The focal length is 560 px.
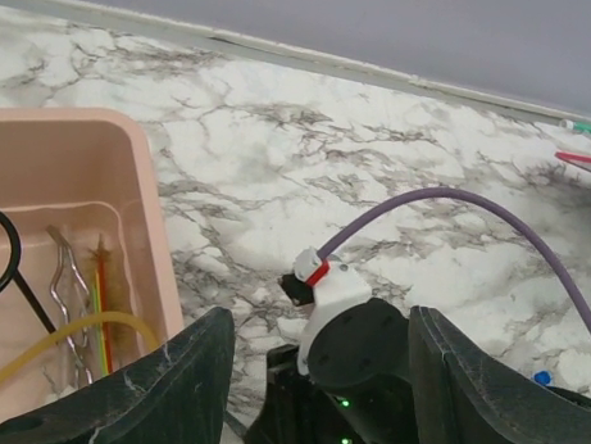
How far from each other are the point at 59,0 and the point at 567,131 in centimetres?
69.1

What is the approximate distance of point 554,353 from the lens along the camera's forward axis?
596 mm

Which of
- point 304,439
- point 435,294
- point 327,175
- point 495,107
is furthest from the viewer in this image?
point 495,107

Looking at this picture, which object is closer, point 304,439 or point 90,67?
point 304,439

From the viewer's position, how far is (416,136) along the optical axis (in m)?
0.700

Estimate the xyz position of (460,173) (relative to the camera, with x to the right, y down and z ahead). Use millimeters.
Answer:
(211, -61, 691)

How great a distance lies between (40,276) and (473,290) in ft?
1.421

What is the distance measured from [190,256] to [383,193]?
0.776 feet

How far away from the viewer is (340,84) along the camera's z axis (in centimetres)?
70.8

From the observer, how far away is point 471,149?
0.720 m

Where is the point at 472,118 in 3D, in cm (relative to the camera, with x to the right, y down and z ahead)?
(24.5, -14.2, 75.0)

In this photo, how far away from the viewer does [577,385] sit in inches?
22.99

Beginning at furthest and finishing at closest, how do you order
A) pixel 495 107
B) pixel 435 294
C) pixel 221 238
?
pixel 495 107 > pixel 435 294 > pixel 221 238

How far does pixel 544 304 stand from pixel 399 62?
0.367m

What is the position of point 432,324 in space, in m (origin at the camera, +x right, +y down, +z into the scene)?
(0.032, 0.023, 0.124)

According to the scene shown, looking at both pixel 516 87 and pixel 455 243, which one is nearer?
pixel 455 243

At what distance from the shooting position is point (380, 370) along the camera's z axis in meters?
0.262

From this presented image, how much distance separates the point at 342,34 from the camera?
705 millimetres

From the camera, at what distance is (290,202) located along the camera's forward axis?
59.7 centimetres

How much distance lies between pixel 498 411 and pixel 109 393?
2.36 inches

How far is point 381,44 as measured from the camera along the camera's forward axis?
719 millimetres

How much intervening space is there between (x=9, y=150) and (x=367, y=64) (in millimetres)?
469

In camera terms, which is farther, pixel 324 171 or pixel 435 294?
pixel 324 171
